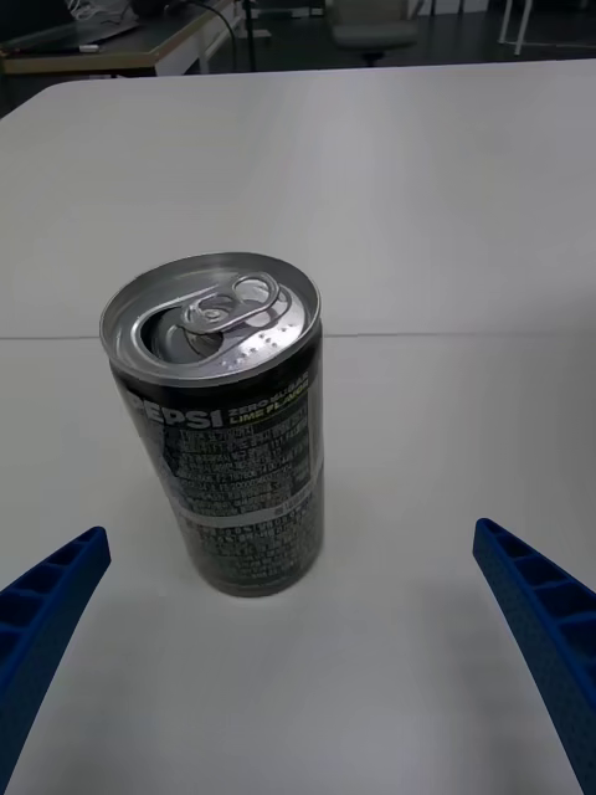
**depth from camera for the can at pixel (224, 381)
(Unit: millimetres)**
Estimated at 103 millimetres.

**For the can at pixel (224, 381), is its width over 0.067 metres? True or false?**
false

